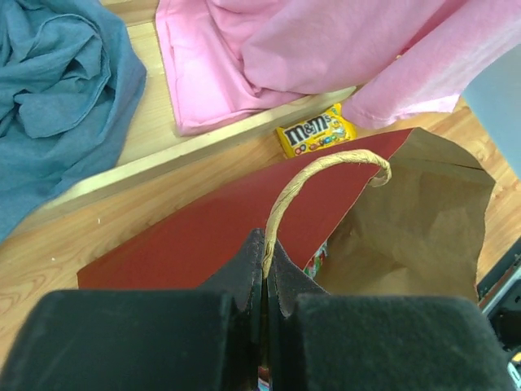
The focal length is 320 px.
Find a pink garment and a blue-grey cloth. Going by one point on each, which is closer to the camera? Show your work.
Pink garment: pixel (239, 57), depth: about 45.6 cm
Blue-grey cloth: pixel (73, 75), depth: about 34.7 cm
Compare the depths: 34.7 < 45.6
Closer to the camera: blue-grey cloth
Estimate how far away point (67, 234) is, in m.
0.38
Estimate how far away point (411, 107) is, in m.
0.33
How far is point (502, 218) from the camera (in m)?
0.59
